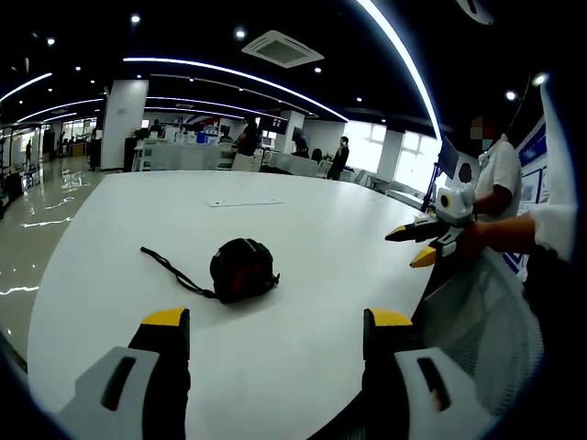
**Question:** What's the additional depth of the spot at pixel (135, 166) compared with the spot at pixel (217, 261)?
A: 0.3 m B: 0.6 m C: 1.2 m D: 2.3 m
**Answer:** D

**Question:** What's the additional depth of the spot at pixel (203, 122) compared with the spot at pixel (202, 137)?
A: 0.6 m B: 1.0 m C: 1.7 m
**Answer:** B

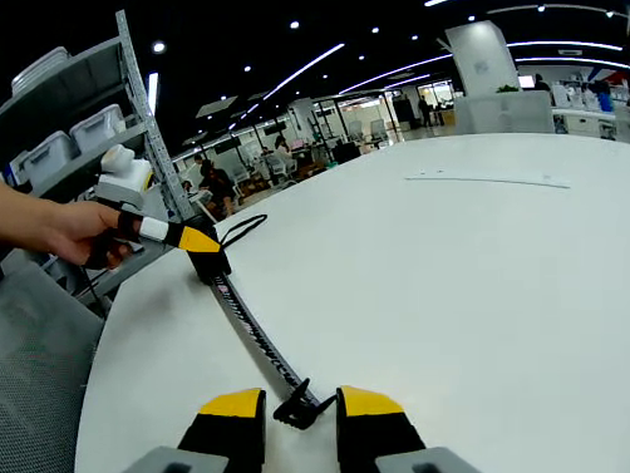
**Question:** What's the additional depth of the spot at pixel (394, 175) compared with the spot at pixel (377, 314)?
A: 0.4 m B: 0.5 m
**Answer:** A

